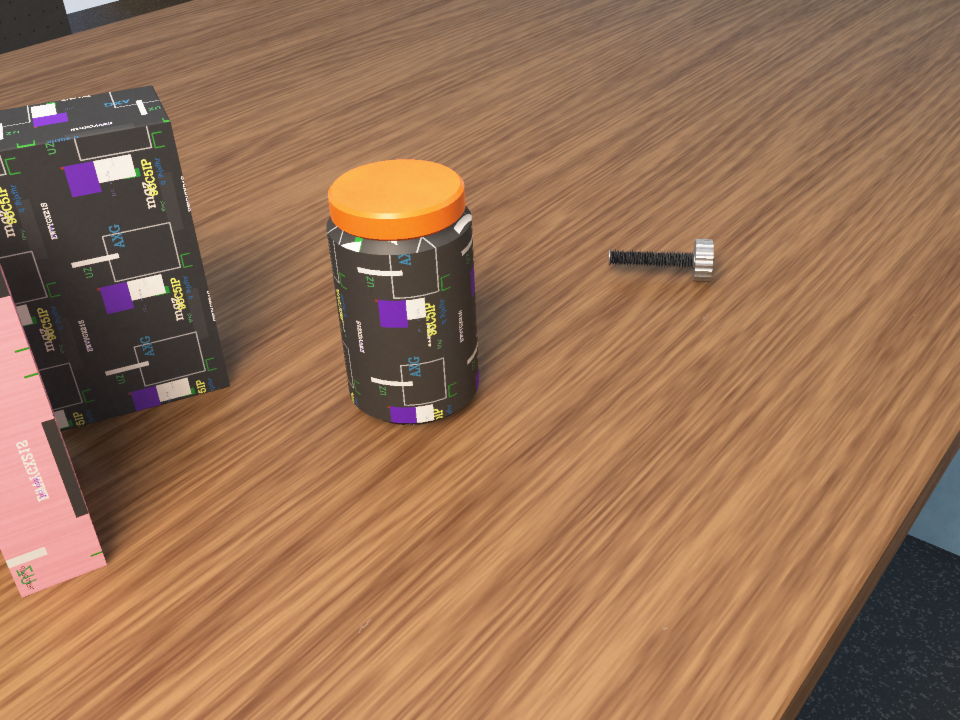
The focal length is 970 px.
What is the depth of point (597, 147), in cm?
86.1
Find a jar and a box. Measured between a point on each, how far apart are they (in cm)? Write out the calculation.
Jar: at (405, 289), depth ≈ 48.7 cm
Box: at (105, 256), depth ≈ 50.8 cm
Gap across the image ≈ 15.9 cm
Depth gap = 50.8 - 48.7 = 2.1 cm
Straight-line distance = sqrt(gap across the image^2 + depth gap^2) = sqrt(15.9^2 + 2.1^2) = 16.0 cm
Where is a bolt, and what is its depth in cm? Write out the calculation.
Position in the image: (692, 261)
Edge pixels: (609, 260), (712, 260)
Span in pixels = 712 - 609 = 103 px
True span ≈ 6.8 cm
Depth = focal length * true span / span in pixels = 970 * 6.8 / 103 = 64.0 cm
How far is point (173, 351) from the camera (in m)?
0.55
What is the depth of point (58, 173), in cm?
47.8
